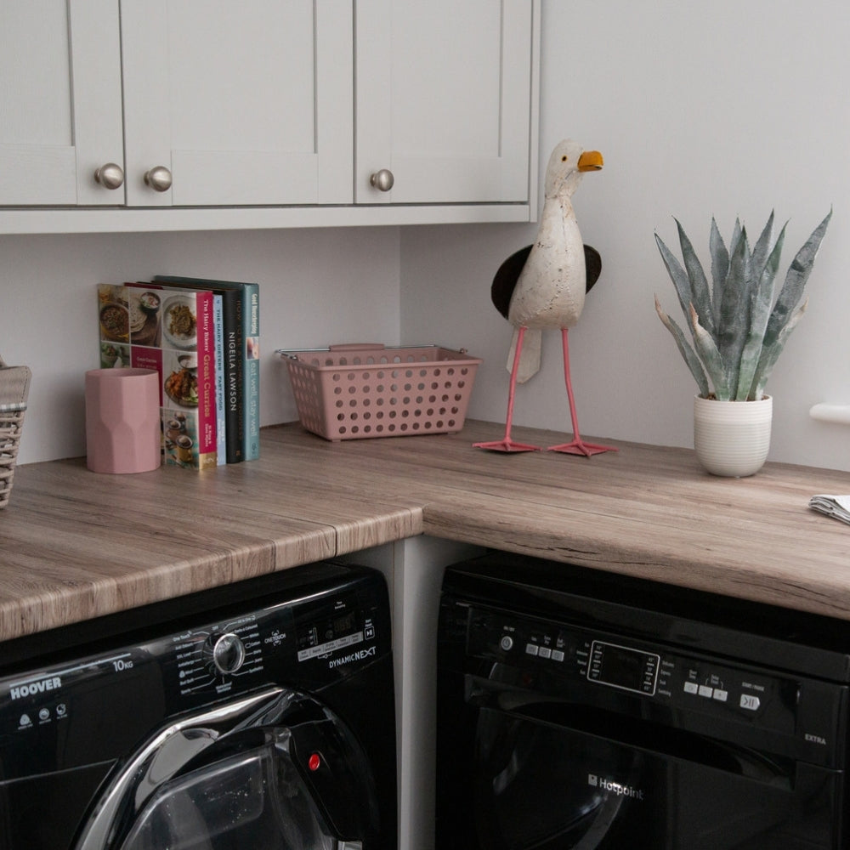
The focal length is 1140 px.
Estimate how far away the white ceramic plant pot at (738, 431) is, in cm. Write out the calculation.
Edge pixels: (732, 401), (732, 478)
Physical size ≈ 11.4 cm
Size in pixels = 478 − 401 = 77 px
Distance = focal length × physical size ÷ size in pixels = 1140 × 11.4 ÷ 77 = 168.8 cm
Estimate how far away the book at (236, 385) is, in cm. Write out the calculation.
Edge pixels: (173, 275), (251, 460)
Physical size ≈ 32.5 cm
Size in pixels = √((251 − 173)² + (460 − 275)²) = 201 px
Distance = focal length × physical size ÷ size in pixels = 1140 × 32.5 ÷ 201 = 184.3 cm
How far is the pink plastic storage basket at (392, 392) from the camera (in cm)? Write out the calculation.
Edge pixels: (287, 377), (479, 364)
Physical size ≈ 34.1 cm
Size in pixels = √((479 − 287)² + (377 − 364)²) = 192 px
Distance = focal length × physical size ÷ size in pixels = 1140 × 34.1 ÷ 192 = 202.5 cm
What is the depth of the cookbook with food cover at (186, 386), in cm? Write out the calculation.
Edge pixels: (153, 282), (166, 463)
Physical size ≈ 28.5 cm
Size in pixels = √((166 − 153)² + (463 − 282)²) = 181 px
Distance = focal length × physical size ÷ size in pixels = 1140 × 28.5 ÷ 181 = 179.5 cm
